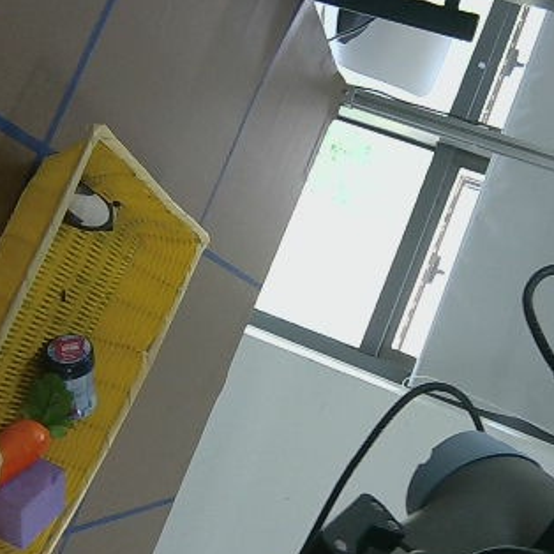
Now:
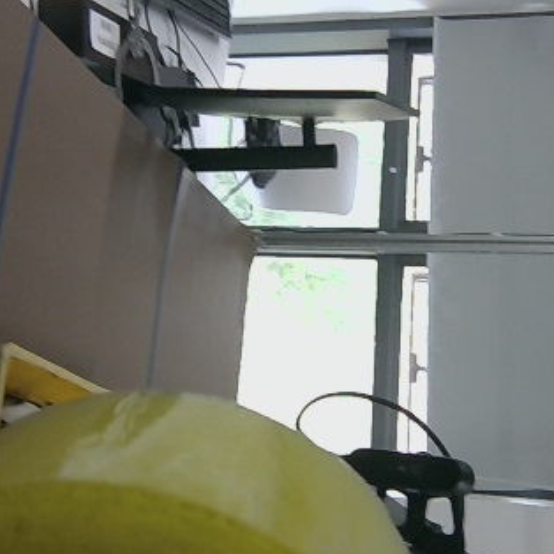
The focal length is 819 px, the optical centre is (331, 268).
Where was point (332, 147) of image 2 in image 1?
[474, 17]
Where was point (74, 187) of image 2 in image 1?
out of view
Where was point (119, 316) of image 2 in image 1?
[201, 131]
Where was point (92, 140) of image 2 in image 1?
out of view
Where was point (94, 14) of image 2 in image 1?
out of view
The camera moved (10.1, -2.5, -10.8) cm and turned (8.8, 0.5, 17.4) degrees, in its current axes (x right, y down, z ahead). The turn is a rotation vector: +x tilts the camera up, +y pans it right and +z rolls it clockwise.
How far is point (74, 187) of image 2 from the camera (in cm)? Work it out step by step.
Match in image 1: out of view, so can't triangulate
Depth by eye: about 99.1 cm
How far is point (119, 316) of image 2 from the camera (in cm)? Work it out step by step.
Match in image 1: (201, 131)
Lens distortion: small
With the camera's turn undone = (201, 131) rotated by (-8.8, -0.5, -17.4) degrees = (179, 302)
Disparity in x = 179 - 119 = 60 px
Pixels from centre = 179 - 331 = -152 px
Depth = (focal length * move right - pixels from centre * move ahead) / disparity = (819 * 10.1 - (-152) * (-10.8)) / 60 = (8271.9 - 1641.6) / 60 = 6630.3 / 60 = 110.5 cm
